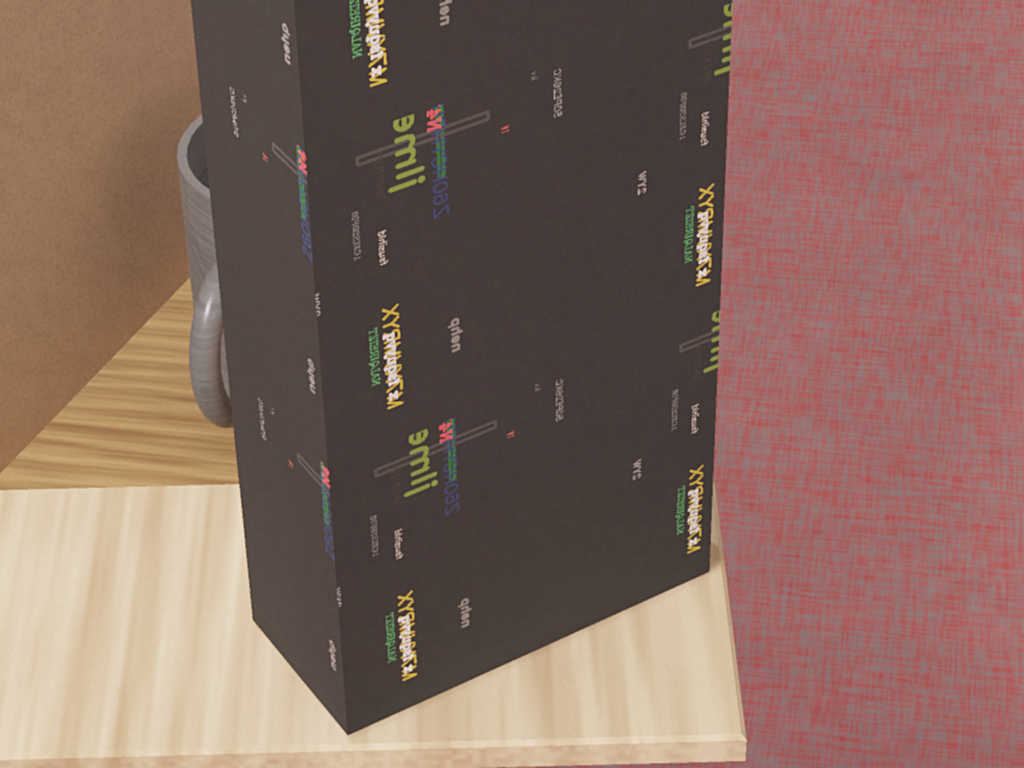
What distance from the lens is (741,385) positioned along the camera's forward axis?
2100mm

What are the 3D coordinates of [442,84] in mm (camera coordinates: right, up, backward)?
(-12, 53, -488)

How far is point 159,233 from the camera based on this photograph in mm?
950

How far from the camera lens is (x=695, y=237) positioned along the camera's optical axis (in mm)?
546

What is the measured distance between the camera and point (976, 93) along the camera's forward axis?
242.3 cm

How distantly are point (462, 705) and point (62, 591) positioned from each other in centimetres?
9.6

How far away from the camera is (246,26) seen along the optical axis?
1.580 ft

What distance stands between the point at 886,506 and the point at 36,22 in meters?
1.23

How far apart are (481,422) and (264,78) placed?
0.09 m

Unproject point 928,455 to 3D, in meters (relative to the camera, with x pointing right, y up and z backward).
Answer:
(0.309, -0.053, -2.031)

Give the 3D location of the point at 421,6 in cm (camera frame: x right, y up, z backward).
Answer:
(-1.6, 6.6, -47.6)

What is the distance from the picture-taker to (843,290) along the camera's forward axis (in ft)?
7.20

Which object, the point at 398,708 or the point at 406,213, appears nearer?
the point at 406,213

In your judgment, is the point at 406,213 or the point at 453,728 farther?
the point at 453,728

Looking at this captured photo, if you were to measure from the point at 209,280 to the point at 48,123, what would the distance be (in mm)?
76

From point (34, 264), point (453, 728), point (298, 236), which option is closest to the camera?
point (298, 236)

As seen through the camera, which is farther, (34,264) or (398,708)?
(34,264)

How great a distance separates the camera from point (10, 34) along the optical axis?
0.83 metres

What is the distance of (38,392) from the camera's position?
903 millimetres

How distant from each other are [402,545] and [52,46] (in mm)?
360

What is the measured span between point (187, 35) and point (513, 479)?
417 millimetres

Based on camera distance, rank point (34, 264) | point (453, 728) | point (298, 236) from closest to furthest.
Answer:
point (298, 236) < point (453, 728) < point (34, 264)

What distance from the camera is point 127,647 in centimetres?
59.1
